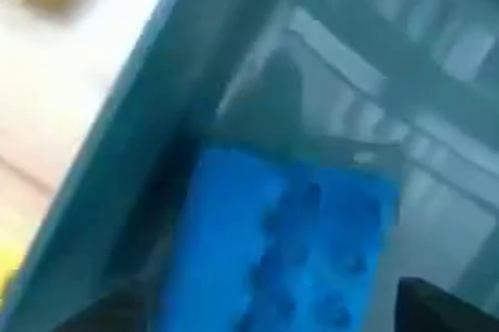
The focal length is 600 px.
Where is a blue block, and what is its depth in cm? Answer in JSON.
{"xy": [285, 266], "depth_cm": 16.6}
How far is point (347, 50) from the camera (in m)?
0.177
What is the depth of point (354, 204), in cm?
16.2
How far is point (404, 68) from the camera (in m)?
0.177
